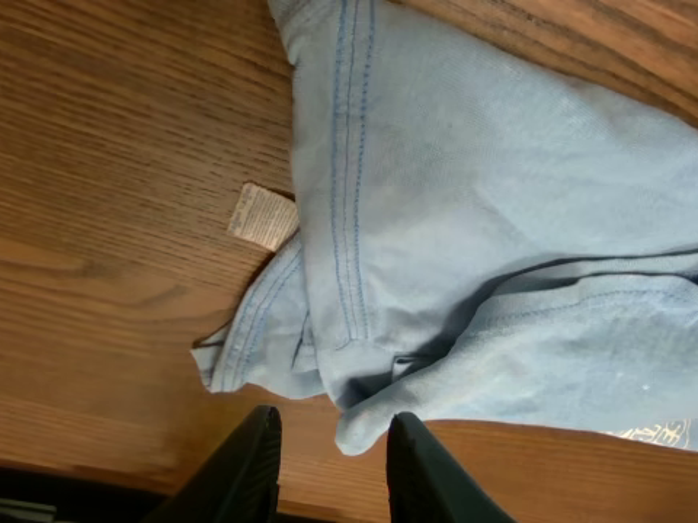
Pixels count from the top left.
Q1. Estimate the distance between the camera and pixel (147, 493).
A1. 332 mm

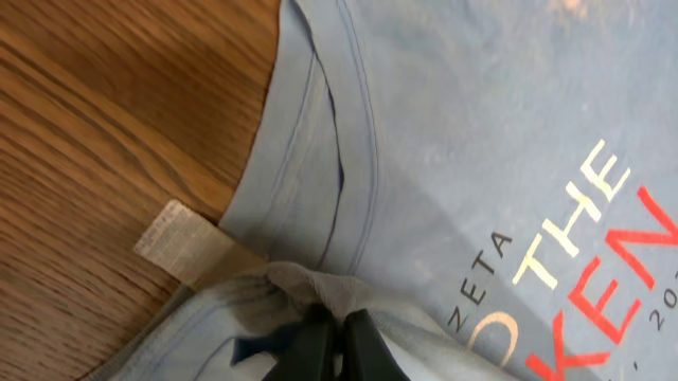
Q2. Estimate the distance between the camera and pixel (146, 44).
A2. 133 mm

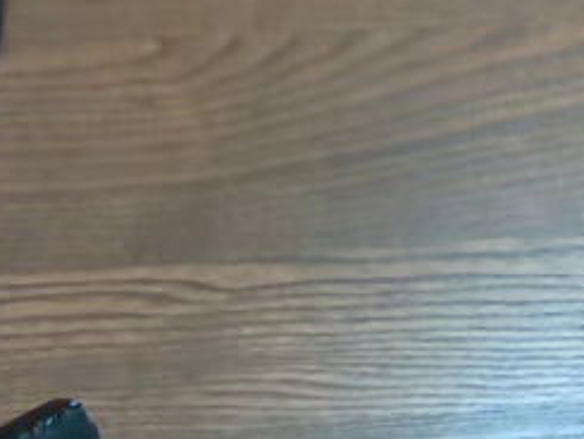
Q3. Estimate the distance between the camera and pixel (435, 3).
A3. 393 mm

